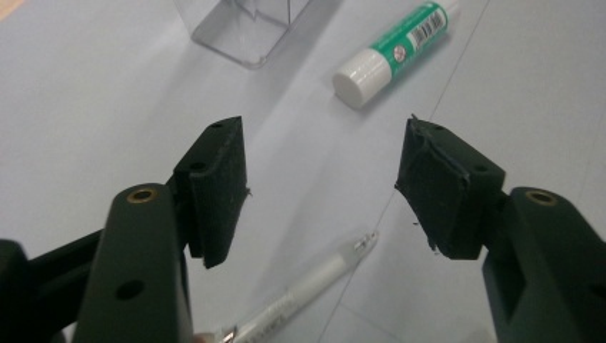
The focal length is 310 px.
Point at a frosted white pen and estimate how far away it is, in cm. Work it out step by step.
Pixel: (257, 329)
Opposite edges: (293, 283), (307, 303)
Apparent size = √((307 - 293)² + (303 - 283)²) = 24 px
Real size ≈ 1.2 cm
Depth = focal length · real size / apparent size = 310 · 1.2 / 24 = 15.5 cm
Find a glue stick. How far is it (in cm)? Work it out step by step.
Pixel: (370, 69)
Opposite edges: (385, 33), (410, 62)
Apparent size = √((410 - 385)² + (62 - 33)²) = 38 px
Real size ≈ 2.3 cm
Depth = focal length · real size / apparent size = 310 · 2.3 / 38 = 18.8 cm
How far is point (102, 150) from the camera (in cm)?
18.7
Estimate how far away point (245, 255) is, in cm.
16.5
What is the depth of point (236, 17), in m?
0.168
